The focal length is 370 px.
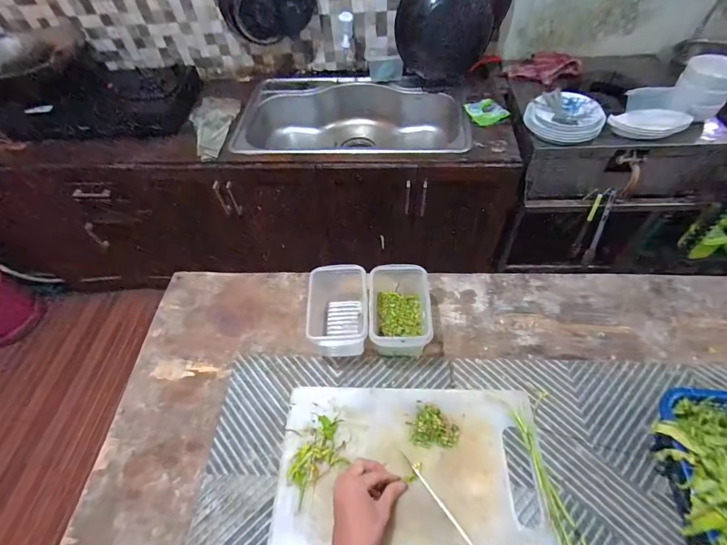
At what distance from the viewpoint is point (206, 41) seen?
1.499m

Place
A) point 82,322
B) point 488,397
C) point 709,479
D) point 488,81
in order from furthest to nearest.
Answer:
point 82,322, point 488,81, point 488,397, point 709,479

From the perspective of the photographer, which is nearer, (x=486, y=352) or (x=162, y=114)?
(x=486, y=352)

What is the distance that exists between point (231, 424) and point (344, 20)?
130.4 centimetres

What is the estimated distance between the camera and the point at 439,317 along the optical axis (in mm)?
727

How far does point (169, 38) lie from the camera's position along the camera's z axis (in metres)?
1.524

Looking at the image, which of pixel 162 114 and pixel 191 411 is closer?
pixel 191 411

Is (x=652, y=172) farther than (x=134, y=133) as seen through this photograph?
No

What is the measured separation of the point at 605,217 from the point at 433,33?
0.907 meters

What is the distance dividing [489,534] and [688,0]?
5.671ft

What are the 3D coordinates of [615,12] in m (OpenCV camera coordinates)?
(0.880, -0.910, 1.289)

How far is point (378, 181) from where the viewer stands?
1259 millimetres

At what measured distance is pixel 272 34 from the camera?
148.1 centimetres

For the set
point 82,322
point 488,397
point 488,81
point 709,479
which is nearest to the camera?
point 709,479

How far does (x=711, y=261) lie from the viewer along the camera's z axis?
4.309 feet

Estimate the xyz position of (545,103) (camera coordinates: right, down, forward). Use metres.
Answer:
(0.583, -0.542, 1.183)

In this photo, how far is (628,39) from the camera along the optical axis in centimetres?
133.6

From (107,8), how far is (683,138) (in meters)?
2.128

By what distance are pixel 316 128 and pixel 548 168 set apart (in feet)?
3.113

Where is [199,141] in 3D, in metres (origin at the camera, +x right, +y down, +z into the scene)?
(-0.605, -0.482, 1.360)

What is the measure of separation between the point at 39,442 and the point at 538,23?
2520mm

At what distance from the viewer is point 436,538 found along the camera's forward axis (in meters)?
0.506

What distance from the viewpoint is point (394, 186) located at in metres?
1.254
